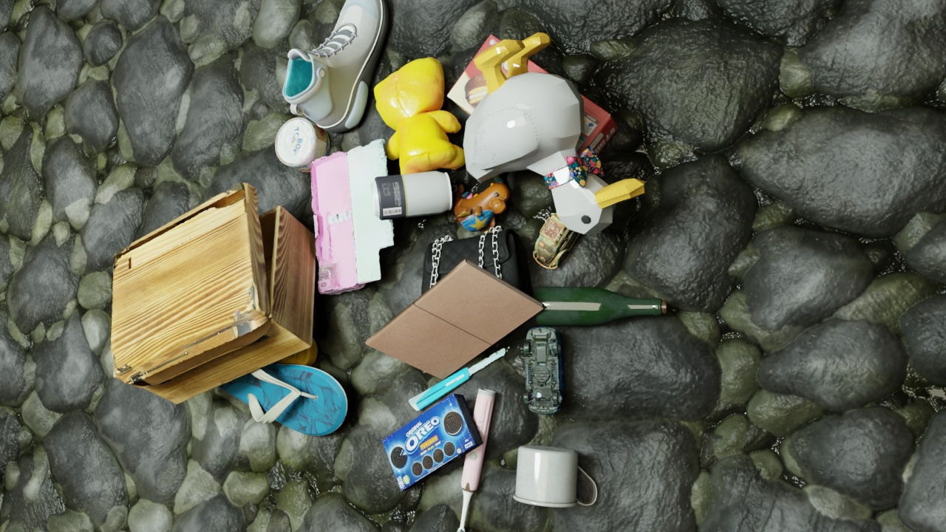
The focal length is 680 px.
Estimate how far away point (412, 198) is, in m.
0.982
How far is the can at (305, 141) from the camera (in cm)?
115.8
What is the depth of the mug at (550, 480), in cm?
90.1
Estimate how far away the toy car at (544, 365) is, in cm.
93.9
